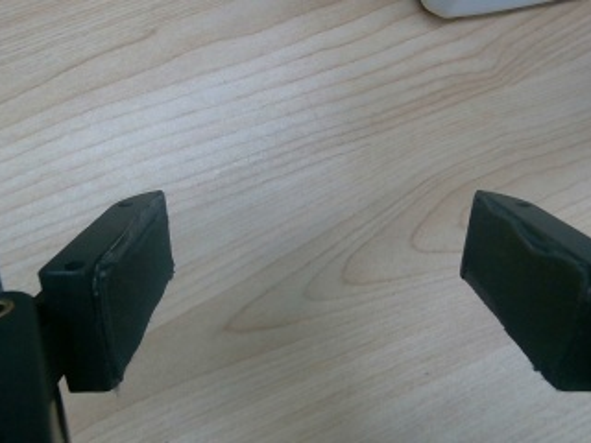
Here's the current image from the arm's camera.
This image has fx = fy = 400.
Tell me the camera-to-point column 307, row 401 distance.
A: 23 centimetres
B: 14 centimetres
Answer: B
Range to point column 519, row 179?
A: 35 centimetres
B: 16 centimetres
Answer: B
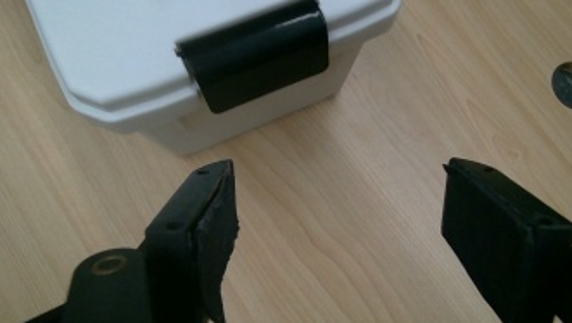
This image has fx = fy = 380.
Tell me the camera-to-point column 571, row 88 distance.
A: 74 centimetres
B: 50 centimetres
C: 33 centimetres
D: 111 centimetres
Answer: C
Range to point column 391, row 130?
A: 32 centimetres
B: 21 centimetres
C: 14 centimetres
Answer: A
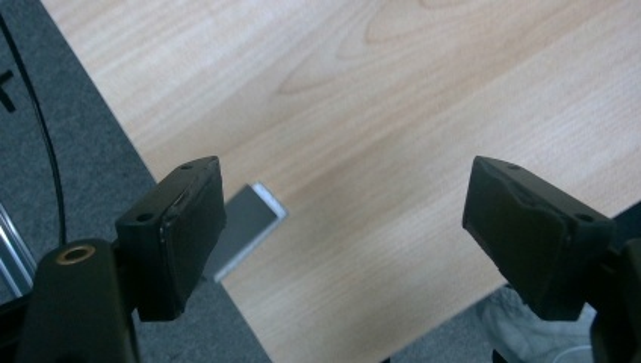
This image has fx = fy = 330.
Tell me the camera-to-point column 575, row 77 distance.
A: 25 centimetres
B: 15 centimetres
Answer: B
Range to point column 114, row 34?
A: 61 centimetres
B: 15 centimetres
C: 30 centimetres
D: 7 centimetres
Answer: B
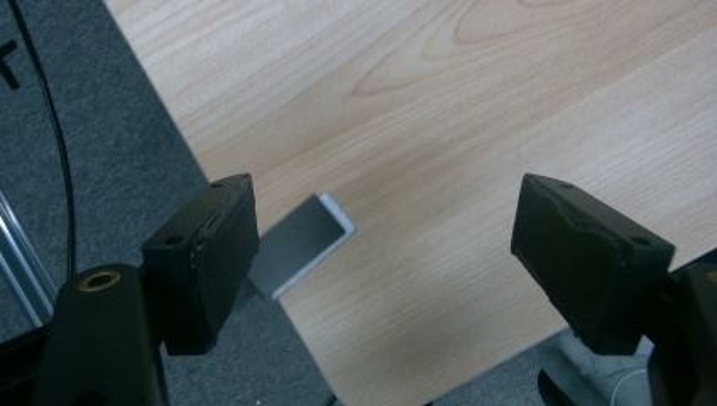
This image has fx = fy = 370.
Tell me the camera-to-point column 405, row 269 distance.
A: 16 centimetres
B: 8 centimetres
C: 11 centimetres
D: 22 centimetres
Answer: A
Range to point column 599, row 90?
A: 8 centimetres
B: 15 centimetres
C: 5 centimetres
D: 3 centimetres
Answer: B
